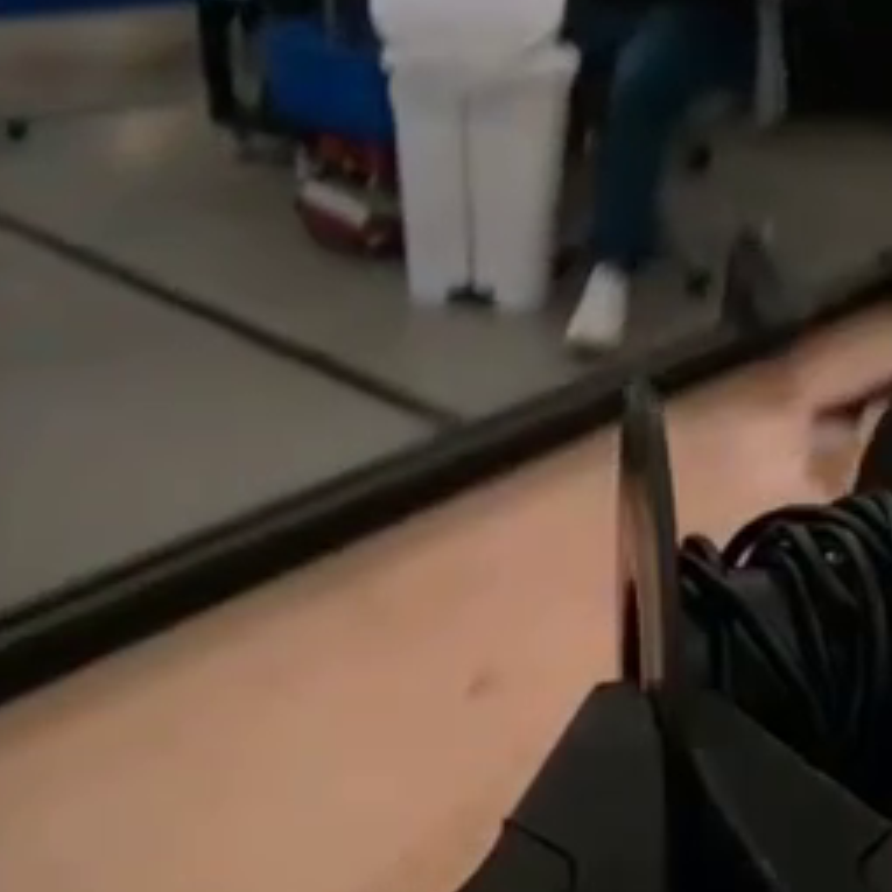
teleop here, will the white bin fit between the pads at 0.9 m open? Write 1 for yes and 0 for no.
Answer:
1
